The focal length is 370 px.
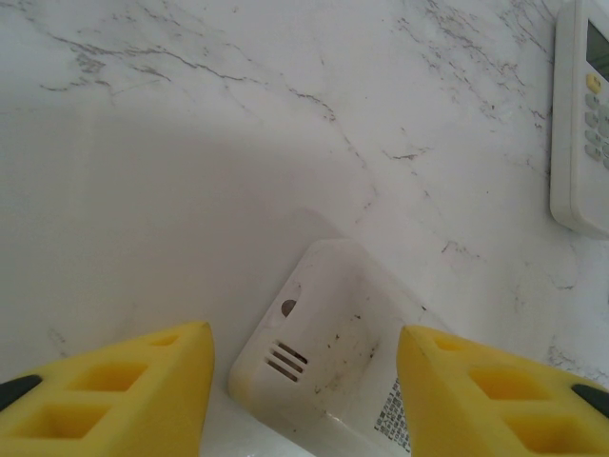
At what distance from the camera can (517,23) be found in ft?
0.637

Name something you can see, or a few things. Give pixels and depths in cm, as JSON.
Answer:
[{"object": "white remote", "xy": [574, 152], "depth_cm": 18.3}, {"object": "printed label", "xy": [390, 419], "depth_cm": 10.2}]

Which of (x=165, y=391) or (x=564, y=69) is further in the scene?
(x=564, y=69)

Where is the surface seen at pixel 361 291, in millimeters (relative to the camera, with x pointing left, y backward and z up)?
(-15, -100, -17)

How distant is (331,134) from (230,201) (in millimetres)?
43

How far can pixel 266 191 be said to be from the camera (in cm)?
10.9

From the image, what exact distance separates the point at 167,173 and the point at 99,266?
2.8 centimetres

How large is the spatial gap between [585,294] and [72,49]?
254 mm

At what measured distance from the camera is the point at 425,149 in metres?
0.147

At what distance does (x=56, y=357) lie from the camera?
7.9cm

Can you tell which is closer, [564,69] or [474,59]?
[474,59]

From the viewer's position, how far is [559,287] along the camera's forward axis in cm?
19.1

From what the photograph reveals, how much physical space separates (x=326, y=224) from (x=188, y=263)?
0.045m

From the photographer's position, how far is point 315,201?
11.8cm

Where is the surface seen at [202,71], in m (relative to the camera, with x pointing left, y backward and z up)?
(0.028, -0.102, 0.043)

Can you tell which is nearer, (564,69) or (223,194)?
(223,194)

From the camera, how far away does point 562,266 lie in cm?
19.5

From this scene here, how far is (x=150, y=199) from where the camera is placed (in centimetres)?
9.2
